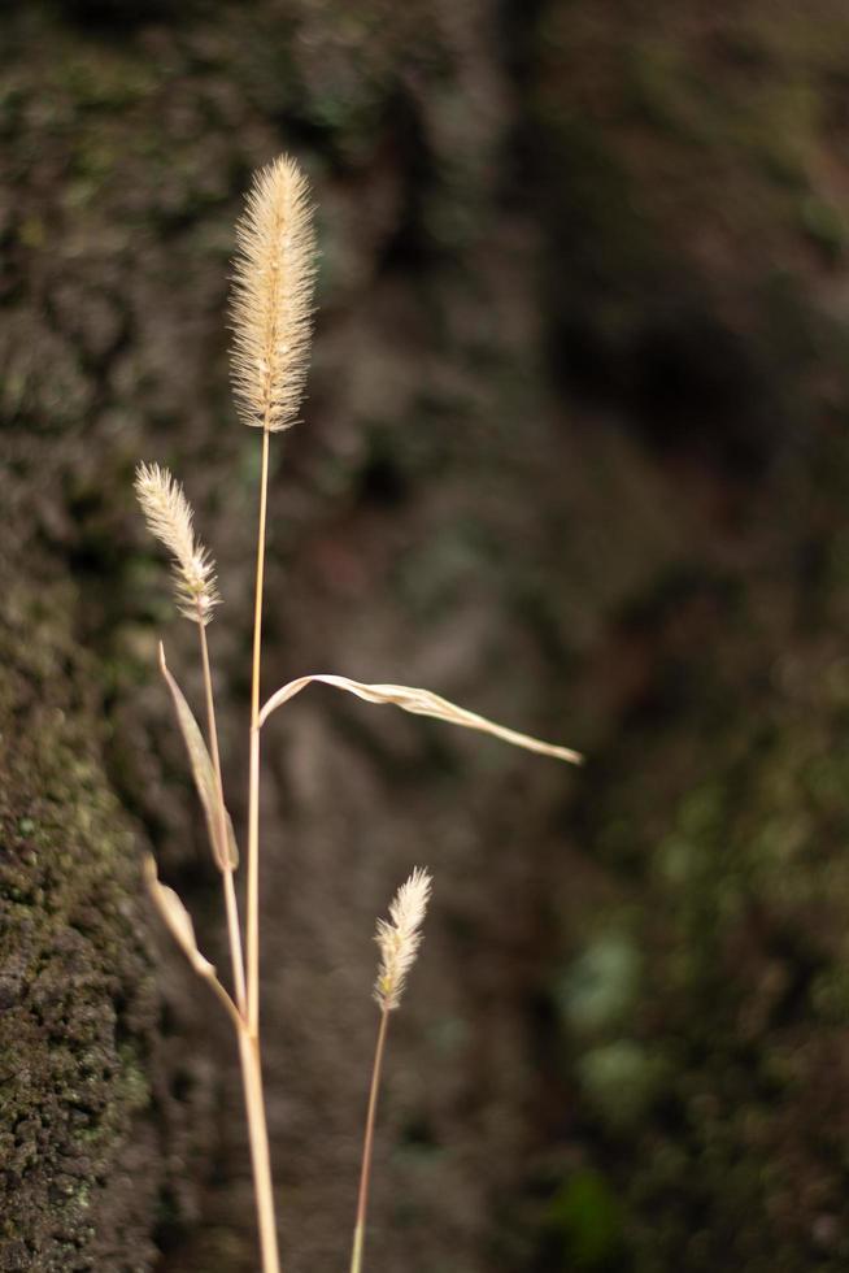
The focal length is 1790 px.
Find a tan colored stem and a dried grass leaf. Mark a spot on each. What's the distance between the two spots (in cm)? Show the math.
Tan colored stem: pixel (253, 786), depth: about 34.3 cm
Dried grass leaf: pixel (423, 709), depth: about 37.5 cm
Gap across the image: about 3.5 cm
Depth gap = 37.5 - 34.3 = 3.2 cm
Total distance = sqrt(gap across the image^2 + depth gap^2) = sqrt(3.5^2 + 3.2^2) = 4.7 cm
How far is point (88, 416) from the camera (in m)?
0.46
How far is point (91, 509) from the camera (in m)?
0.46
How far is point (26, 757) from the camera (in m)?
0.39
